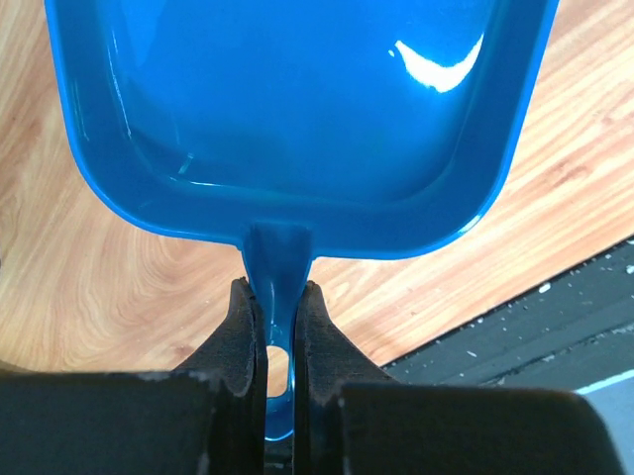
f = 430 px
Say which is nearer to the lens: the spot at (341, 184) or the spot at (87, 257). the spot at (341, 184)
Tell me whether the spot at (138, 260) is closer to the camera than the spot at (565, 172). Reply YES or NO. NO
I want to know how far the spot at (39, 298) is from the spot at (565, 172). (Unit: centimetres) 30.7 cm
